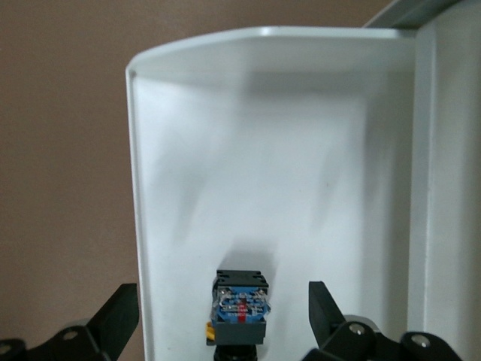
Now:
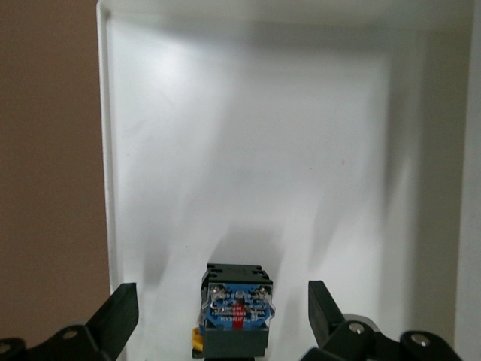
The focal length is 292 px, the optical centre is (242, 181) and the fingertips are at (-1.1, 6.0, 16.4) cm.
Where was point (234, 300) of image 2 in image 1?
[238, 300]
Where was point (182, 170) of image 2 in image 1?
[194, 195]
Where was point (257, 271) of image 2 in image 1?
[257, 275]
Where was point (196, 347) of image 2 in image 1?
[209, 337]
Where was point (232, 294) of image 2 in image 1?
[236, 295]
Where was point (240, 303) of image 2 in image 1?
[243, 302]
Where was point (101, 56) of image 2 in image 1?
[130, 107]
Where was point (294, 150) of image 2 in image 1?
[286, 175]
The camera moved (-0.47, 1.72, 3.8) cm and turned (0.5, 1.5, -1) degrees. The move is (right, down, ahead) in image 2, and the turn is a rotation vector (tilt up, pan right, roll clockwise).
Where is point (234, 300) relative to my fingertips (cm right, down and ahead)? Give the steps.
Match in image 1: (238, 300)
Lens distortion: small
Without the rotation = (238, 300) rotated by (-0.5, -1.5, 1) degrees = (228, 303)
Parallax in x = 228 - 234 = -6 px, too small to triangulate
Depth by eye ~ 14.5 cm
Right of the camera = (x - centre x) * depth / focal length = (234 - 242) * 14.5 / 292 = -0.4 cm
Down from the camera = (y - centre y) * depth / focal length = (300 - 181) * 14.5 / 292 = 5.9 cm
From the fingertips = (right, down, depth) - fingertips = (-0.4, 5.9, 14.5) - (-1.1, 6.0, 16.4) = (0.7, -0.1, -1.9) cm
Would the fingertips close on that exact spot? yes
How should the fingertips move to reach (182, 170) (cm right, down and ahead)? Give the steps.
Match in image 1: (194, 195)
Lens distortion: small
Without the rotation = (194, 195) rotated by (-0.5, -1.5, 1) degrees = (186, 197)
Parallax in y = 197 - 170 = 27 px
Pixels from centre = 197 - 181 = 16 px
Depth = (focal length * move down - pixels from centre * move ahead) / parallax = (292 * 1.72 - 16 * 3.8) / 27 = (502.24 - 60.8) / 27 = 441.44 / 27 = 16.3 cm
Right of the camera = (x - centre x) * depth / focal length = (182 - 242) * 16.3 / 292 = -3.3 cm
Down from the camera = (y - centre y) * depth / focal length = (170 - 181) * 16.3 / 292 = -0.6 cm
From the fingertips = (right, down, depth) - fingertips = (-3.3, -0.6, 16.3) - (-1.1, 6.0, 16.4) = (-2.2, -6.6, -0.1) cm
Would the fingertips close on that exact spot? no
